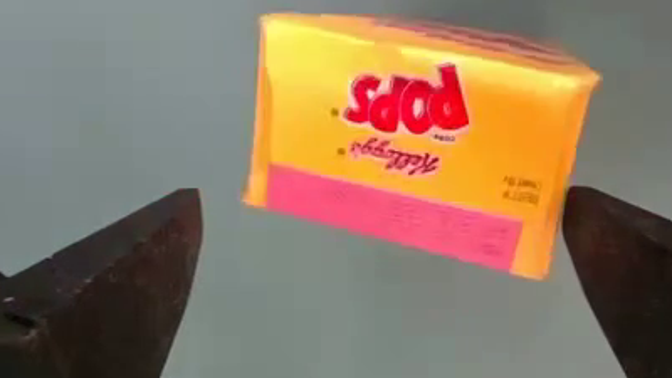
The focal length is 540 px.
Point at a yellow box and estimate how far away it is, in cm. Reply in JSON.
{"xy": [420, 116], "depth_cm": 11.0}
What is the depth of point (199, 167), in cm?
27.0
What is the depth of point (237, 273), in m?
0.274
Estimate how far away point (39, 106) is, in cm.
29.3
